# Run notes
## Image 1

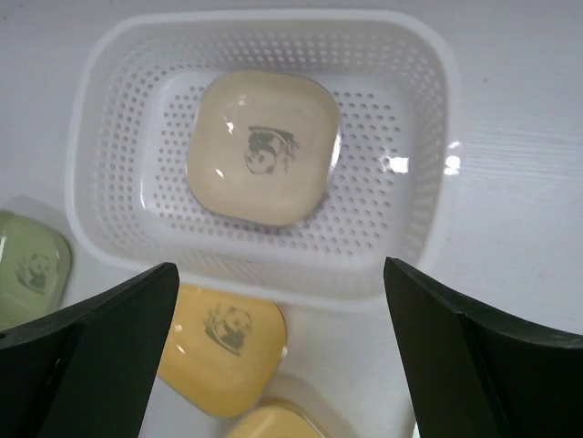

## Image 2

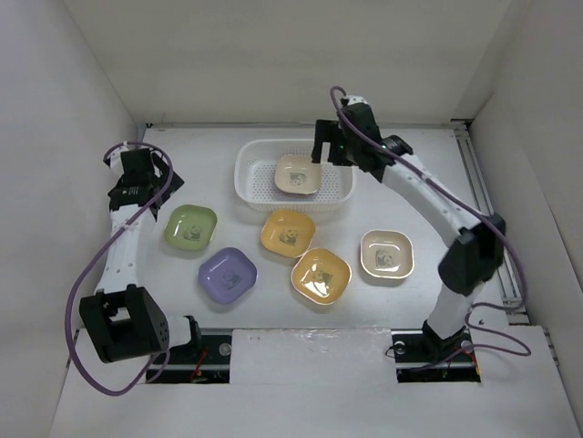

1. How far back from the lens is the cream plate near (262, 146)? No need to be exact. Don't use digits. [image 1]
thirty-seven centimetres
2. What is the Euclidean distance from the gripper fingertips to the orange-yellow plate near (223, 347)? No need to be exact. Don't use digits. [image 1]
twenty-eight centimetres
